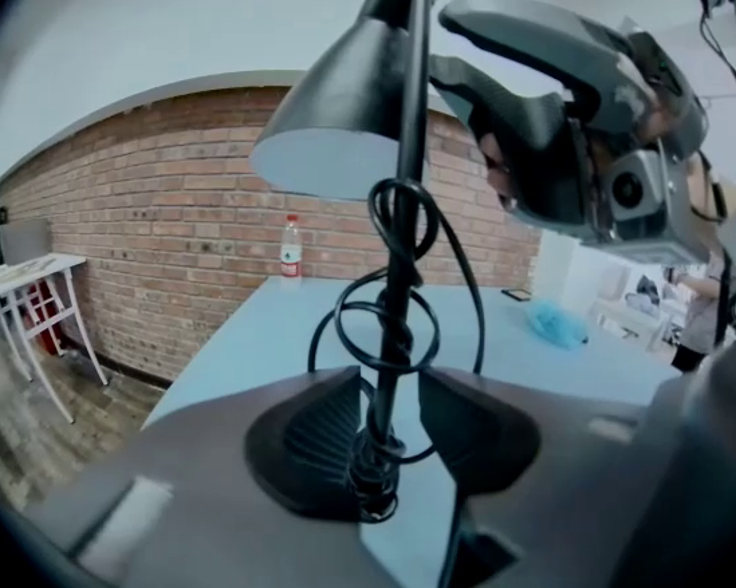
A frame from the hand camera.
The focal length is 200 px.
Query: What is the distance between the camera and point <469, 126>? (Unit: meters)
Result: It's about 0.094 meters away.
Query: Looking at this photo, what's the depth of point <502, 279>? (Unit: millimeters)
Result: It's 854 millimeters away.
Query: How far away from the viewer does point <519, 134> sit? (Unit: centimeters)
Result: Its depth is about 7.3 centimeters.
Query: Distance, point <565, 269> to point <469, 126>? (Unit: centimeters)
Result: The distance is about 104.7 centimeters.
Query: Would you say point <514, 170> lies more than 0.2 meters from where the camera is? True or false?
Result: false
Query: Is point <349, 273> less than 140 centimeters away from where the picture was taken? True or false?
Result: true
